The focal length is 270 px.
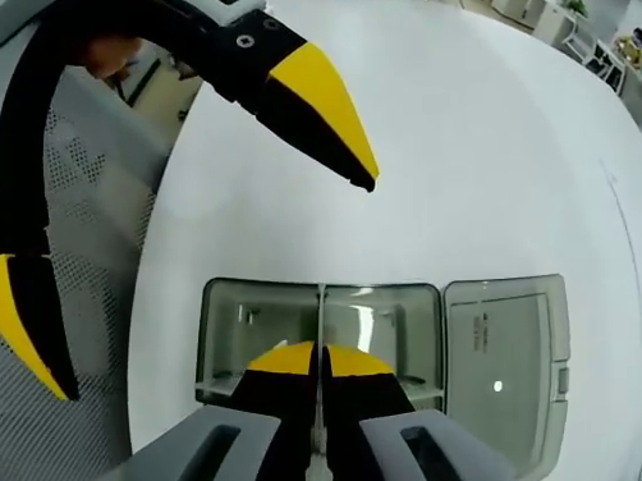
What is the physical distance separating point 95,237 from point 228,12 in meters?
0.210

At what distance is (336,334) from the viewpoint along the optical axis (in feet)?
0.520

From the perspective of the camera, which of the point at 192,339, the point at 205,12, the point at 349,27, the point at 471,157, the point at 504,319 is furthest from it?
the point at 349,27

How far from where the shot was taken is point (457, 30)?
33.0 cm

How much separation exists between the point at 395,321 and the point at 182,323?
0.459ft

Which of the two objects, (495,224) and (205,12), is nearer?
(205,12)

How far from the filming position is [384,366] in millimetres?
88

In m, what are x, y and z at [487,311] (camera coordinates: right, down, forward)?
(0.100, 0.044, 0.137)

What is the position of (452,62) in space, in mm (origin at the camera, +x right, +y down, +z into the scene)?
(180, -240, 277)

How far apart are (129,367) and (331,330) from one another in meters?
0.150

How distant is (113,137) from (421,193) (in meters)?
0.258

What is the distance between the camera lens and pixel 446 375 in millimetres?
110

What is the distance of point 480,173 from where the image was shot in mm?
207

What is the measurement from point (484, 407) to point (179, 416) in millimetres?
191

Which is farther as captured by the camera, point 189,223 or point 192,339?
point 189,223

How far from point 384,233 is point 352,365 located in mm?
112

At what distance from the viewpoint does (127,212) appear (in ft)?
0.638

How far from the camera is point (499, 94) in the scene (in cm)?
25.7

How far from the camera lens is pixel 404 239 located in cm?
18.3

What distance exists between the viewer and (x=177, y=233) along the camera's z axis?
18.3 centimetres

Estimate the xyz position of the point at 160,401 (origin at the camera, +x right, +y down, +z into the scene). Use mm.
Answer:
(-109, 112, 137)

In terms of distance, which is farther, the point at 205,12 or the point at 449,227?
the point at 449,227

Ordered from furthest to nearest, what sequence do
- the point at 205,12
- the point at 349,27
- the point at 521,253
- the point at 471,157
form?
the point at 349,27
the point at 471,157
the point at 521,253
the point at 205,12
